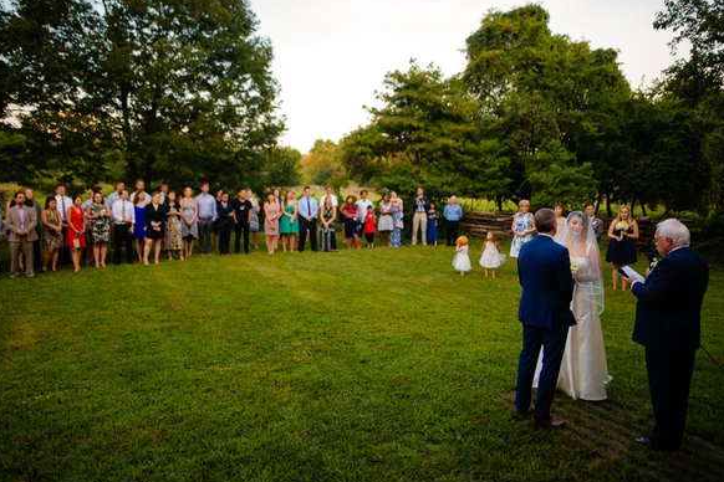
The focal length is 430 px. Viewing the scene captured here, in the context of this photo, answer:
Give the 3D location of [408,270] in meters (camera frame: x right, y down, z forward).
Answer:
(1.31, 0.82, 12.13)

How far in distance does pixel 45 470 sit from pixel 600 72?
27153 millimetres

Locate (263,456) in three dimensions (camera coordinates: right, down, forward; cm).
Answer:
(-81, 176, 349)

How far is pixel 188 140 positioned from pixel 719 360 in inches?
679

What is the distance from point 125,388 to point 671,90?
65.2 ft

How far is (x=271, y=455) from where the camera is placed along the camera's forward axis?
351 cm

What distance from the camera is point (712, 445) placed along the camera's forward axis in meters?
3.90

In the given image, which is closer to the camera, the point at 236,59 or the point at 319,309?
the point at 319,309

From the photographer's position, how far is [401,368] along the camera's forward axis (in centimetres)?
527

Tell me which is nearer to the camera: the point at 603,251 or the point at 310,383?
the point at 310,383

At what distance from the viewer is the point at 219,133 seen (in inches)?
755

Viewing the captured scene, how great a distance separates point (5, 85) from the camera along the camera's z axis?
14855 mm

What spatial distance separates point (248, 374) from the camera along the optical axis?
502cm

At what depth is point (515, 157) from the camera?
74.1 ft

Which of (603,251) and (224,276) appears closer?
(224,276)

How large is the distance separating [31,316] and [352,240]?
1216 centimetres

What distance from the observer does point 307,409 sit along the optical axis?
13.8 feet

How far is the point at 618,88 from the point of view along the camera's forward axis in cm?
2319

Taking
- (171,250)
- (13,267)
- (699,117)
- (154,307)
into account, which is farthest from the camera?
(699,117)

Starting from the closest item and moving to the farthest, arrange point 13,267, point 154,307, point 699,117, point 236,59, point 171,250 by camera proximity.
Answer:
point 154,307 → point 13,267 → point 171,250 → point 699,117 → point 236,59

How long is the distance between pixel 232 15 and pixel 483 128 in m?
13.4

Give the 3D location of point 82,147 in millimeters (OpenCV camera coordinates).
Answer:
(-11043, -3714, 16654)

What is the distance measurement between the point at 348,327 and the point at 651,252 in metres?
14.2
